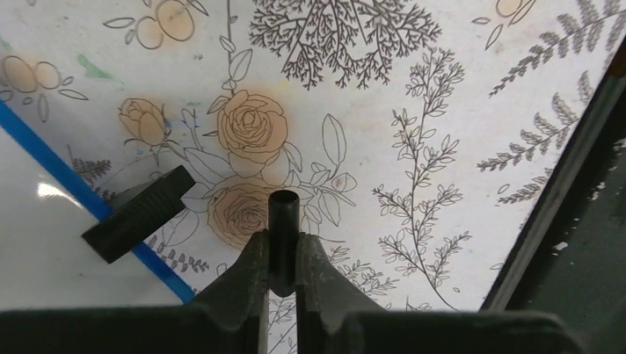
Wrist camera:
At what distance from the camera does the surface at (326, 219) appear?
0.160 m
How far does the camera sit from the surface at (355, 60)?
0.126 m
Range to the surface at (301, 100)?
0.133 m
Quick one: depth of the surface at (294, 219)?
0.130 m
